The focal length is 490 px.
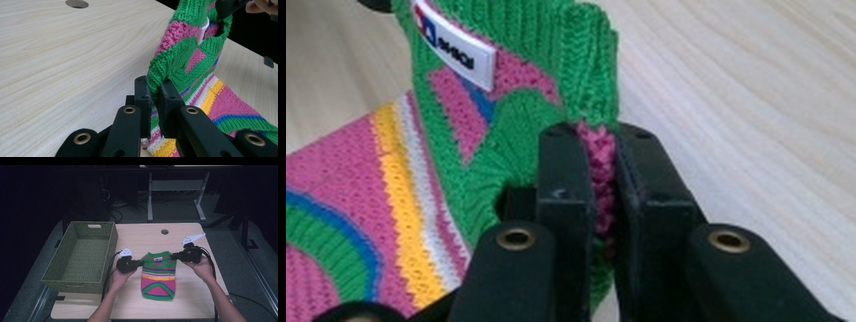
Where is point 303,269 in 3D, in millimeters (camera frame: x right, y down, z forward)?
(-116, 47, 208)

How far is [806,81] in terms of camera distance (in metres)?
0.239

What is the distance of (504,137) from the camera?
0.164 m

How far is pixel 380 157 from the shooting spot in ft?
0.758

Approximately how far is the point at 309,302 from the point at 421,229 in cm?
5.4

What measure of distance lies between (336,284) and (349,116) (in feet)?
0.313

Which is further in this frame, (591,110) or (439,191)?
(439,191)

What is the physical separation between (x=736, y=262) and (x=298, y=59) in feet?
0.965

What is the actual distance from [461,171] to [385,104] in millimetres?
98

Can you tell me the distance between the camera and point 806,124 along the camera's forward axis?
229 mm

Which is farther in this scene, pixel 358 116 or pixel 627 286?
pixel 358 116

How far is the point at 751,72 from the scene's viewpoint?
24.5cm

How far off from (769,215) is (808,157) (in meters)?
0.034

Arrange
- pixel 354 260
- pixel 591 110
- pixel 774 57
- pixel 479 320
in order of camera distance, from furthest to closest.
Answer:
pixel 774 57 > pixel 354 260 > pixel 591 110 > pixel 479 320

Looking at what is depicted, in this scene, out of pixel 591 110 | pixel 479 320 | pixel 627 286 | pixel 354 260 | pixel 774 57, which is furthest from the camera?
pixel 774 57

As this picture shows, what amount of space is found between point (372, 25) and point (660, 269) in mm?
270

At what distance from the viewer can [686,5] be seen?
269 millimetres

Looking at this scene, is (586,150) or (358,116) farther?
(358,116)

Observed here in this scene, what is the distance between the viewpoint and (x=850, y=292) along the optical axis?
19.5 centimetres

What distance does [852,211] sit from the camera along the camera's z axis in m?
0.209

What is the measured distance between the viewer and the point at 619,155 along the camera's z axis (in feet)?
0.310

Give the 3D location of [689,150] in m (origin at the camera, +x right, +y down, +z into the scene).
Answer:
(0.054, -0.005, 0.228)

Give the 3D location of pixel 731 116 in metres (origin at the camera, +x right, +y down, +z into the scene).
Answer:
(0.076, -0.021, 0.234)
